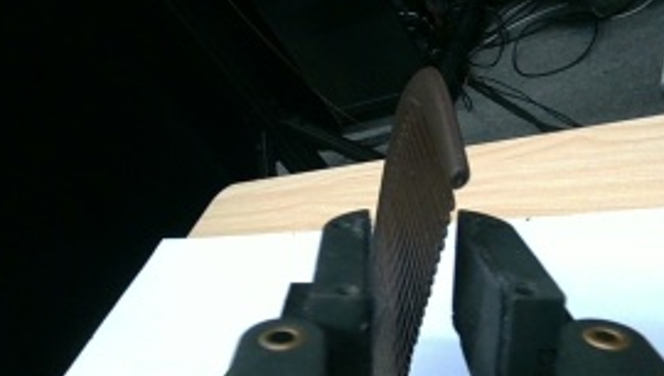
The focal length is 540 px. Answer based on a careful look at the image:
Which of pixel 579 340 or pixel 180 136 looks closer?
pixel 579 340

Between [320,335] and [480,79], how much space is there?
168.8cm

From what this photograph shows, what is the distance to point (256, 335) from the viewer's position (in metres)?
0.072

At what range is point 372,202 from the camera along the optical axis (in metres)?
0.439

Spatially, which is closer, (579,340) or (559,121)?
(579,340)

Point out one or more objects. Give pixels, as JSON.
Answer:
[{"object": "dark brown comb", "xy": [411, 217]}]

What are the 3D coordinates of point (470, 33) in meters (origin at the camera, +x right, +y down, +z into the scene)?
(0.460, -0.508, 1.765)

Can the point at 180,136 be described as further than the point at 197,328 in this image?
Yes

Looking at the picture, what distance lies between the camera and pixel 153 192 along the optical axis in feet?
4.635

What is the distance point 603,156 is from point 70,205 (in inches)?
46.53

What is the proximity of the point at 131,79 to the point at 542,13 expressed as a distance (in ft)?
4.155

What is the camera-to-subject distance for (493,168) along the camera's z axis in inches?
15.21

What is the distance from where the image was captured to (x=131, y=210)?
1357 millimetres

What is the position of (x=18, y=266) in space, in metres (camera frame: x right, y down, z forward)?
(-0.645, 0.164, 1.136)

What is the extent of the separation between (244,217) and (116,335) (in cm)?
15.9

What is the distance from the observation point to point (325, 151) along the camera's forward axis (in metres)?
1.582

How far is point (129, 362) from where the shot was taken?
0.441m

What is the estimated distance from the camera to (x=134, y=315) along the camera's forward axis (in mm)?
490
